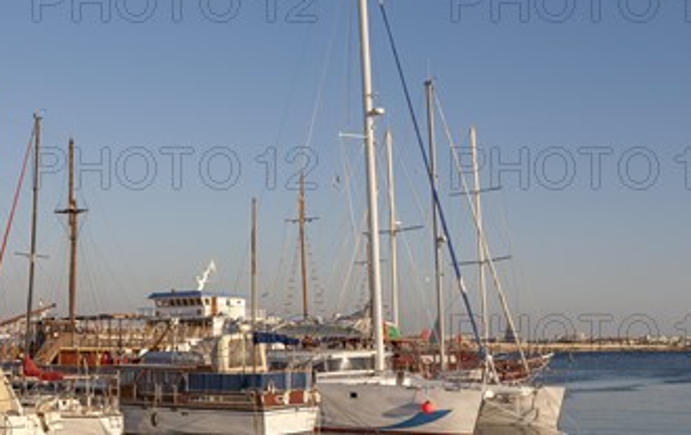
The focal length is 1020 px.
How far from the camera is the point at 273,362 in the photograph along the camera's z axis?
62.5 metres

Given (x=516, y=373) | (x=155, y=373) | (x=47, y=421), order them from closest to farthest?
(x=47, y=421) < (x=155, y=373) < (x=516, y=373)

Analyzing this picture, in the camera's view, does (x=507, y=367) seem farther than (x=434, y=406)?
Yes

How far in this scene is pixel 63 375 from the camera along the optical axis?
58044mm

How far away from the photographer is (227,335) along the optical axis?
50379 millimetres

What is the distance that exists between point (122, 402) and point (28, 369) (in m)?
10.3

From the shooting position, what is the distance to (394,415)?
1987 inches

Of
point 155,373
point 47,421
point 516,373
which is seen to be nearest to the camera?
point 47,421

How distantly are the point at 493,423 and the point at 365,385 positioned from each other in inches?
349

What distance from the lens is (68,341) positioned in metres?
74.7

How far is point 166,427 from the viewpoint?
4864cm

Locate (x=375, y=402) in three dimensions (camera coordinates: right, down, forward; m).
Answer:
(1.46, 9.17, 50.93)

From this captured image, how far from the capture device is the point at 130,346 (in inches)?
3055

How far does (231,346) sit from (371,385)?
736 cm

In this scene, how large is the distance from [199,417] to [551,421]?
19031 mm

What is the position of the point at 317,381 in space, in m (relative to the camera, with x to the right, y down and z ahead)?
(-1.50, 8.57, 53.28)

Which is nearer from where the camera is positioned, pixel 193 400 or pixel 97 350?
pixel 193 400

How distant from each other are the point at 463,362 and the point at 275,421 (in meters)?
31.6

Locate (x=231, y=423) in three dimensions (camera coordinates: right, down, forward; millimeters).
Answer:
(-5267, 9534, 46853)

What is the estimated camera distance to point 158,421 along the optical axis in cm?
4890

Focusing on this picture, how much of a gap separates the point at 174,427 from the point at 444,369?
63.1 ft

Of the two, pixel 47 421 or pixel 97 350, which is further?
pixel 97 350

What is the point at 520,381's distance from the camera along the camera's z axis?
64.4 metres
